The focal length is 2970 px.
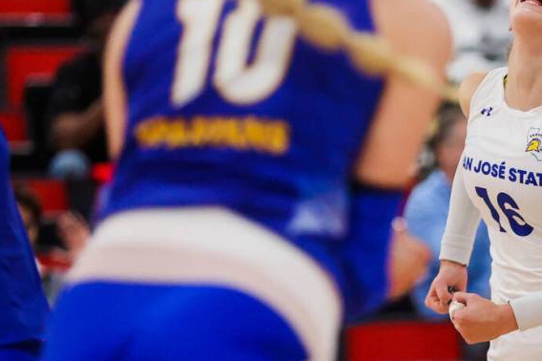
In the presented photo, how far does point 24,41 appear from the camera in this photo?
49.2ft

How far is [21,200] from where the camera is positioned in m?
9.15

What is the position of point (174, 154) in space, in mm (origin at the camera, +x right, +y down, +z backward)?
(-133, -36, -4080)

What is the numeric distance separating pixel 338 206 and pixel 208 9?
0.33m

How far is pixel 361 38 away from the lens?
403cm

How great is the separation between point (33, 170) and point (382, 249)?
9.62 meters

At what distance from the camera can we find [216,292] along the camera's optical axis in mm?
3927

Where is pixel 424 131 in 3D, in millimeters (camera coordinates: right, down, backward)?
(221, -71, -4270)

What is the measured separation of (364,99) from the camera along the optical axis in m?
4.08

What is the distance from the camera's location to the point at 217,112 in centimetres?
404

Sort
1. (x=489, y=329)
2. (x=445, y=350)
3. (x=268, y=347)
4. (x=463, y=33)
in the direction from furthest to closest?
(x=463, y=33) → (x=445, y=350) → (x=489, y=329) → (x=268, y=347)

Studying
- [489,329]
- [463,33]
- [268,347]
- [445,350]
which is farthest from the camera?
[463,33]

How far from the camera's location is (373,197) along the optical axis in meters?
4.17

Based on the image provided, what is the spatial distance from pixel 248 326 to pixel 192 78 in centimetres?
38

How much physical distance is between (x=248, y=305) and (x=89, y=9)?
405 inches

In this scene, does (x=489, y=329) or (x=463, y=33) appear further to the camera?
(x=463, y=33)

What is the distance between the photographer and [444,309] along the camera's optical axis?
22.3 feet

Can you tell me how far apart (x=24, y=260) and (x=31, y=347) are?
0.58 ft

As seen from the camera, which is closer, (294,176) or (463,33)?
(294,176)

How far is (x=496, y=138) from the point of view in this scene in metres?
7.01

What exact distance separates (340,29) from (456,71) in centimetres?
1024

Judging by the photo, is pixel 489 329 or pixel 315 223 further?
pixel 489 329

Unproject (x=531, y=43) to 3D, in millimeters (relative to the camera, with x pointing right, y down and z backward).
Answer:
(613, -323, -6982)
